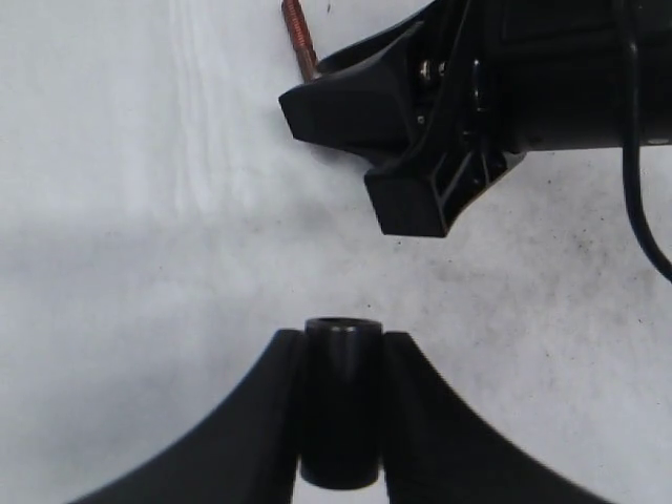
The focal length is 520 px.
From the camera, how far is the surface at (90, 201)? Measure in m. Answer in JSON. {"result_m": 0.200}
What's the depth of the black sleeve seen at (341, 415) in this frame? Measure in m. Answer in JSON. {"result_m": 0.105}
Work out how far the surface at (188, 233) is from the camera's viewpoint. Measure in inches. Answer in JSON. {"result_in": 8.5}
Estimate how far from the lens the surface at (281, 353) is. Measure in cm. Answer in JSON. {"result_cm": 10.0}
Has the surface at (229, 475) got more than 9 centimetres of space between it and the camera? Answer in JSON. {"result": false}
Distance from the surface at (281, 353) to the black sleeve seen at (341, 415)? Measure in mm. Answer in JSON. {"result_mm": 18}
